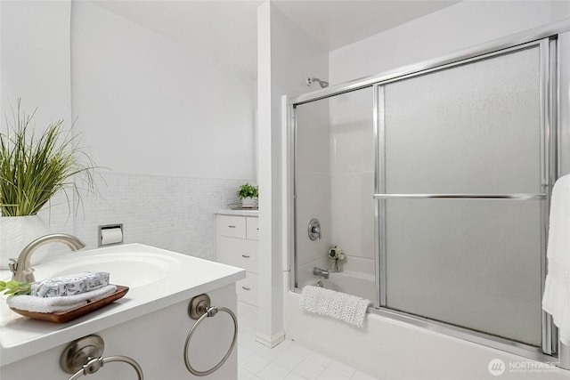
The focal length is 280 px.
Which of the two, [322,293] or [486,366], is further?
[322,293]

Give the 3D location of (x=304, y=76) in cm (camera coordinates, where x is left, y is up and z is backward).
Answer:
(-16, 94, -235)

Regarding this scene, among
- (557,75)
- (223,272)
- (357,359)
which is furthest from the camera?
(357,359)

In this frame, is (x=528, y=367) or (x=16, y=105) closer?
(x=528, y=367)

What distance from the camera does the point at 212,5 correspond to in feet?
6.83

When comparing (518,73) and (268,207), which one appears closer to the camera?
(518,73)

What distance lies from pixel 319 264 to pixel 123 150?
1.80m

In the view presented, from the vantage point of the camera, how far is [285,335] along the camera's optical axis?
2.03 meters

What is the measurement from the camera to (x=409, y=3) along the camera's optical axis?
6.78ft

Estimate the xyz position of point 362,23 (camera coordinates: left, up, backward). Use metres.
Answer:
(-0.62, 1.34, -2.29)

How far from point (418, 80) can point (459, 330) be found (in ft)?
4.27

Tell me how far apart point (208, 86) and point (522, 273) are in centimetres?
283

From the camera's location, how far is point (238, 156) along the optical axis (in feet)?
10.4

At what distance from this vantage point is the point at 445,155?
4.81ft

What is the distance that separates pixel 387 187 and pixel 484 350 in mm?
881

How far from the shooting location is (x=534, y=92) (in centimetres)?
125

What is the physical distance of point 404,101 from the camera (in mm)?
1598

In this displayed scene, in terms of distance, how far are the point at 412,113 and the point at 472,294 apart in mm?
972

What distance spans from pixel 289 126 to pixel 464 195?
3.93ft

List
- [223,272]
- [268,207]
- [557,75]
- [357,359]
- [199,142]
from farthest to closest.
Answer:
[199,142]
[268,207]
[357,359]
[557,75]
[223,272]

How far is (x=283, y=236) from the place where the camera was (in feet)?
6.81

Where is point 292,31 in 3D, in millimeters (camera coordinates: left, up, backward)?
(-59, 1239, -2219)

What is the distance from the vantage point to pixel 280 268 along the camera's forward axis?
6.76ft
